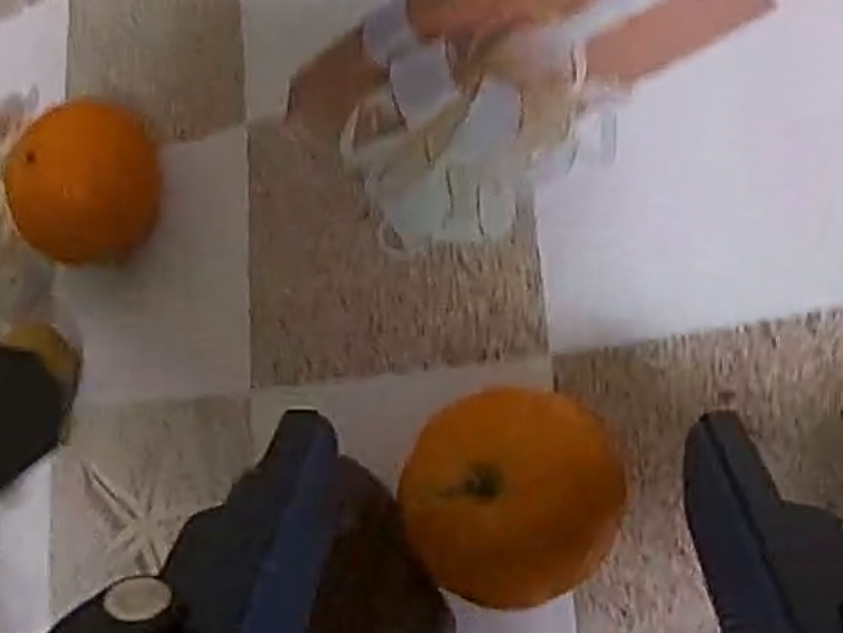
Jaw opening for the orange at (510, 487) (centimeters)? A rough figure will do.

The orange at (510, 487) has a width of 3 centimeters.

